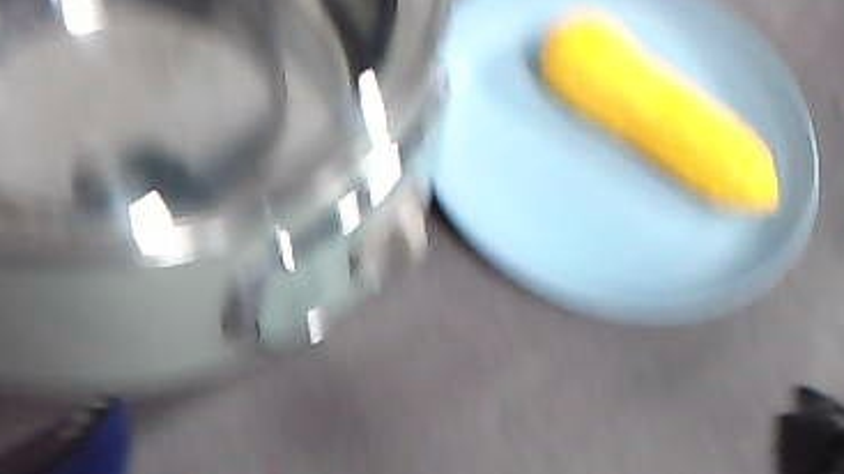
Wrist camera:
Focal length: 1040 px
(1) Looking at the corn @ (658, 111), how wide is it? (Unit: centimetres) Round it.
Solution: I'd estimate 4 cm.
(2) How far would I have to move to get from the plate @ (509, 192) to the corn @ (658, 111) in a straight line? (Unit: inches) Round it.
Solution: roughly 3 in
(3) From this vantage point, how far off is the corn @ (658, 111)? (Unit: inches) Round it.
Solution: Roughly 19 in.
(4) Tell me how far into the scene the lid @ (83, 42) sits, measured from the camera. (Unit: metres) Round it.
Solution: Looks like 0.45 m.
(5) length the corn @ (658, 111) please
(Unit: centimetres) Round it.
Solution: close to 13 cm
